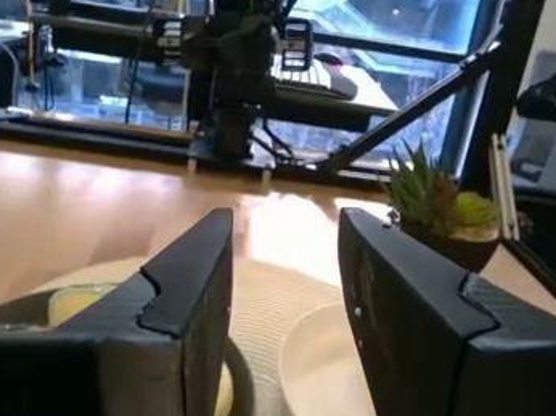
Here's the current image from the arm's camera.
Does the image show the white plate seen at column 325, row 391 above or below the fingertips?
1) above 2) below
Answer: 2
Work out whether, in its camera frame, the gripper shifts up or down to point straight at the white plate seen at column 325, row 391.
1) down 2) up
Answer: 1
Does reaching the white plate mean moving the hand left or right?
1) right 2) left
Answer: 1
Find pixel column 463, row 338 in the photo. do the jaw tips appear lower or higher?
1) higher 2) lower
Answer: 1
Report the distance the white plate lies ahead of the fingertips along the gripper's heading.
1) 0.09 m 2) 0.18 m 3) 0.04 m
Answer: 2
